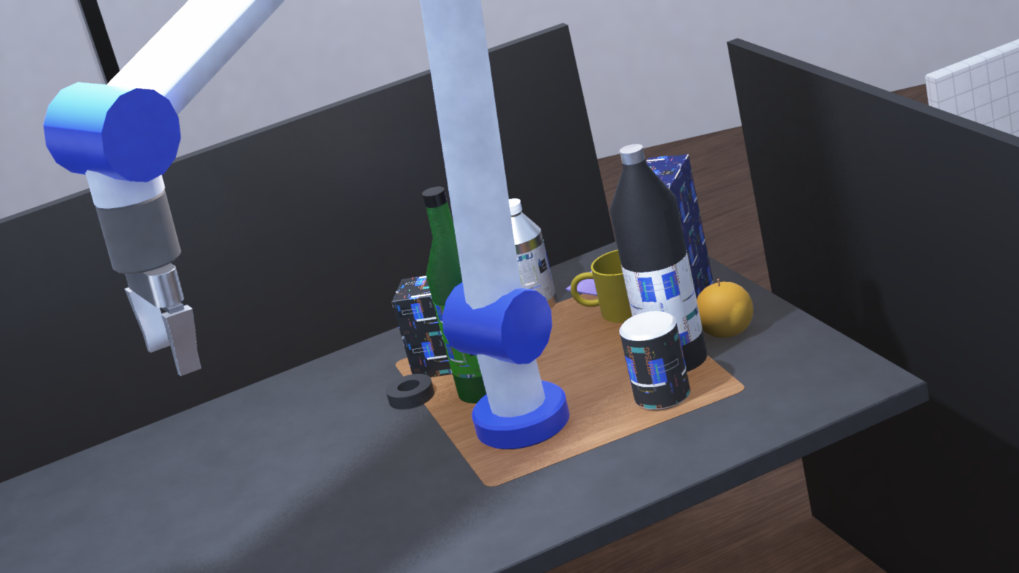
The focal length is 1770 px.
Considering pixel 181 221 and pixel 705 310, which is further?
pixel 181 221

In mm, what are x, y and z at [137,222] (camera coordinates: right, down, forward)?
(-380, -65, 1801)

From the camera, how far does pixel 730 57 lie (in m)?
2.79

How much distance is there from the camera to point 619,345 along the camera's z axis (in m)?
2.47

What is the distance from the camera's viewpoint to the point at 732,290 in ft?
7.83

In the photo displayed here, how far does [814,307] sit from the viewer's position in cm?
283.5

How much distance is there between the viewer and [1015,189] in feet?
7.21

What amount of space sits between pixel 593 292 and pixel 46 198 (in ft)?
8.92

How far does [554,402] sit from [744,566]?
2.968 feet

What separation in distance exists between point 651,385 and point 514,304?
0.698ft

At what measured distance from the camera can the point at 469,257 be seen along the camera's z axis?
7.210ft

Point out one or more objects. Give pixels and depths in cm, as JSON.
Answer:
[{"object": "can", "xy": [655, 361], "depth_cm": 224.1}, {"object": "box", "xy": [420, 328], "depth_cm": 247.4}]

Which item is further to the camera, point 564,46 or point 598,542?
point 564,46

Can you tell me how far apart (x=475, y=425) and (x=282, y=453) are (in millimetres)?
289

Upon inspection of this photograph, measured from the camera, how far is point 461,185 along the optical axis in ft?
7.10

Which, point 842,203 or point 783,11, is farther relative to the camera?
point 783,11

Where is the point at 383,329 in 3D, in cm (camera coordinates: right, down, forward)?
(-20.9, 7.0, 291.9)

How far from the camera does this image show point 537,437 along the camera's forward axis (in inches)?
88.95
